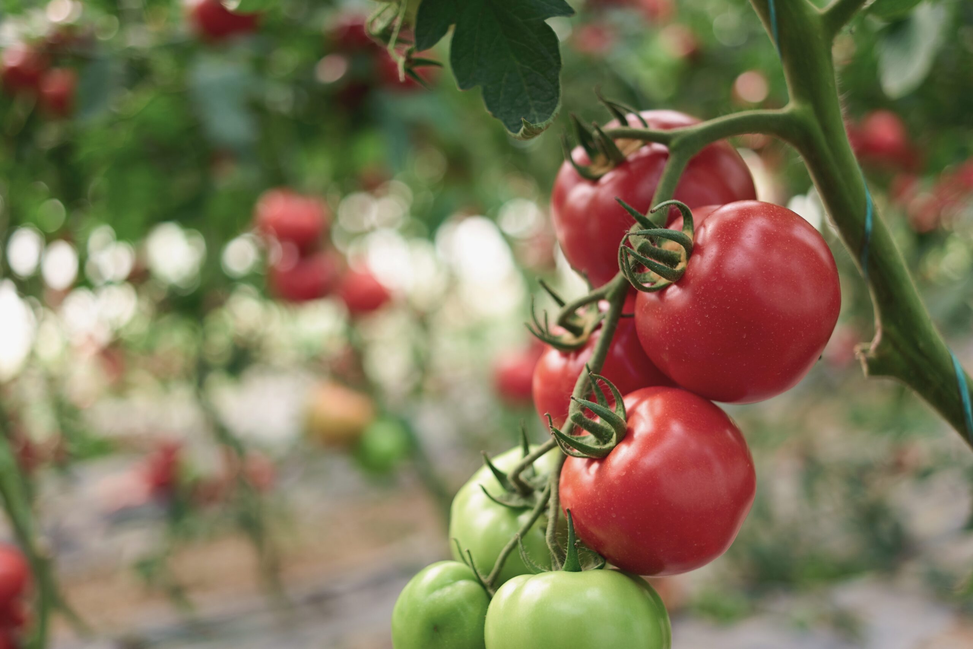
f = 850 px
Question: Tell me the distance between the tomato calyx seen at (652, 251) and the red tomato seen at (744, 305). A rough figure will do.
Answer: 4 centimeters

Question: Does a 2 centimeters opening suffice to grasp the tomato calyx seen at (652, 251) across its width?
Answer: no

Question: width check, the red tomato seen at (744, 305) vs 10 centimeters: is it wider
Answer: no

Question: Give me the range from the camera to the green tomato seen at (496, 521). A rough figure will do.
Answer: 33 centimeters

